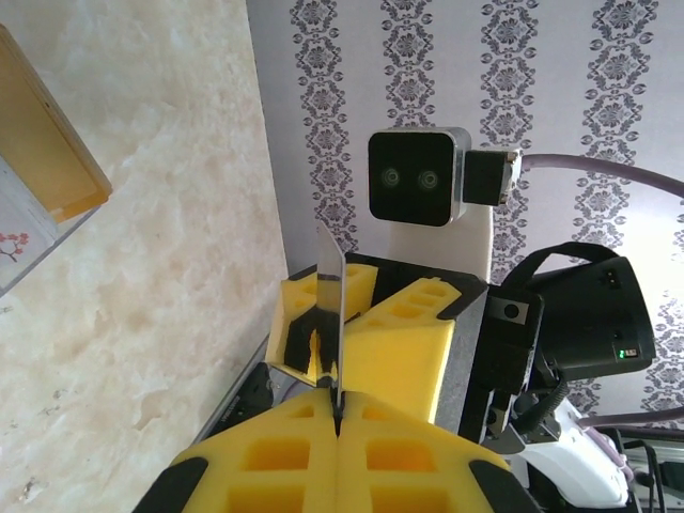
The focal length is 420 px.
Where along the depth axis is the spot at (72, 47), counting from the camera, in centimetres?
29.0 centimetres.

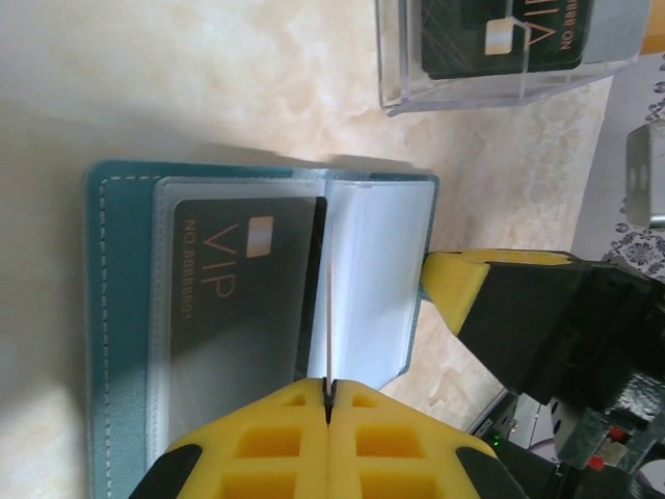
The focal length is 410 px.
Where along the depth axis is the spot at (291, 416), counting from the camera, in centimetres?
7.2 centimetres.

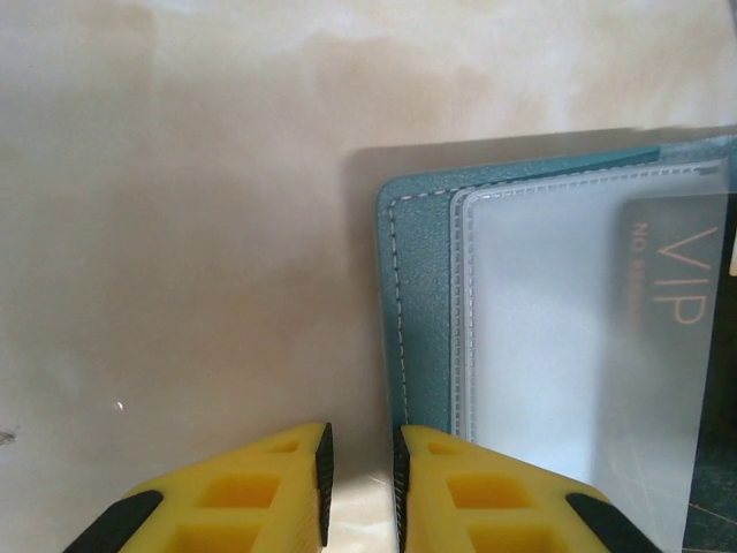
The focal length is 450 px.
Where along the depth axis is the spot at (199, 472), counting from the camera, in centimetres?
6.8 centimetres.

